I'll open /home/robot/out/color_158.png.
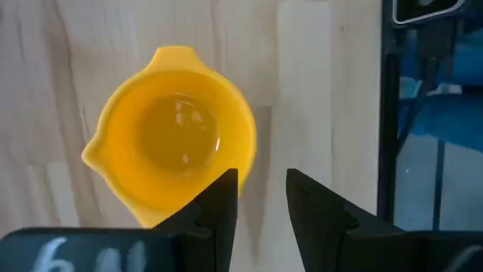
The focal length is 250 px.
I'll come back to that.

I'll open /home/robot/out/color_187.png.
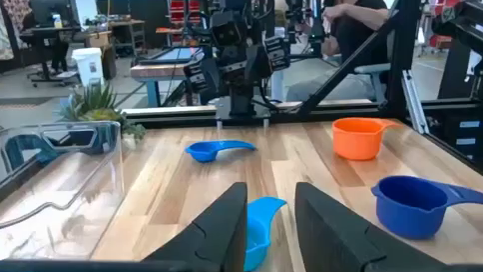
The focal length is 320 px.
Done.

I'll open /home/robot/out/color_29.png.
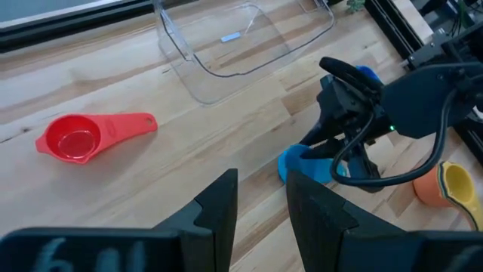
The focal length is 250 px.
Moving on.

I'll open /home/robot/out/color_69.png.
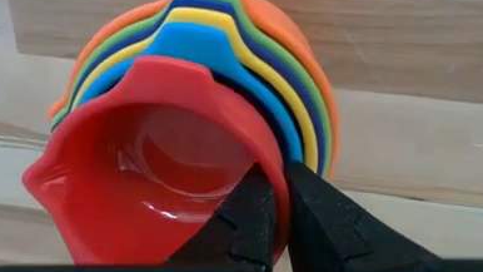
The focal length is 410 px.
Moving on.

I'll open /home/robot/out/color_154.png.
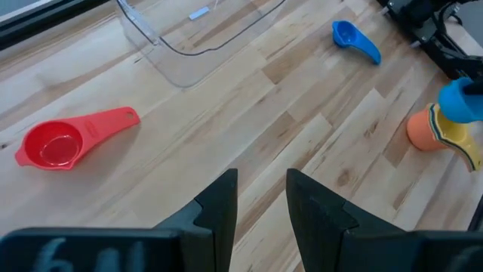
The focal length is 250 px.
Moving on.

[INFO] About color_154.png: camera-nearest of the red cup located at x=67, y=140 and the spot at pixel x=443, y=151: the red cup located at x=67, y=140
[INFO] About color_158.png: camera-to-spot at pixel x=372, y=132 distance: 208 millimeters
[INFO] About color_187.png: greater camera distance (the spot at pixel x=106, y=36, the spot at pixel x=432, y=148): the spot at pixel x=106, y=36
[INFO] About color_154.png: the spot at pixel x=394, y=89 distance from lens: 514 millimeters
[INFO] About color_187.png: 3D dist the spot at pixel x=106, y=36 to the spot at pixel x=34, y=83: 1419 millimeters
